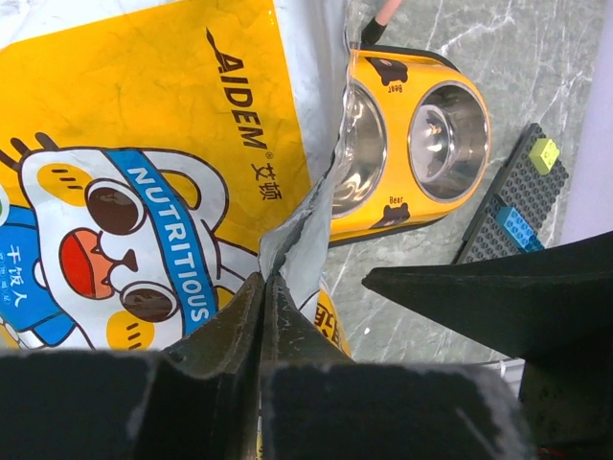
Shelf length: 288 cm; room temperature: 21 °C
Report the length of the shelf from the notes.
288 cm
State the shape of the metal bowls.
The metal bowls are round.
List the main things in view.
Printed bag, double bowl, studded plate with toy bricks, black gripper
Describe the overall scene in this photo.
A black gripper is at the top edge of a large yellow and white bag printed with a cartoon animal. Beside the bag, a yellow holder with two metal bowls sits on a grey marbled surface. A dark studded plate with a few coloured toy bricks lies further to the right.
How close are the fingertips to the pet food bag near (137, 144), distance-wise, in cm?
6.7 cm in a straight line.
